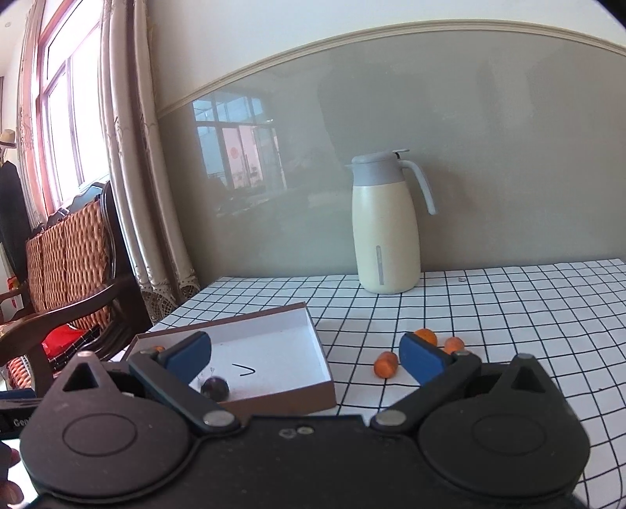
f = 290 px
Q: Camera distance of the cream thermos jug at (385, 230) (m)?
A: roughly 0.511 meters
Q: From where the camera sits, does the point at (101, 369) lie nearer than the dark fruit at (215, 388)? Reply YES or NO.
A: YES
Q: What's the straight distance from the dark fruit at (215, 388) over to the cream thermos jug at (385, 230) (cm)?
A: roughly 38.1 centimeters
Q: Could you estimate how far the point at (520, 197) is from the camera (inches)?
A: roughly 19.2 inches
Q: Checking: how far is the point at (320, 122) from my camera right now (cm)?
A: roughly 59.8 centimeters
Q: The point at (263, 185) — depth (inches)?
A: roughly 27.7 inches
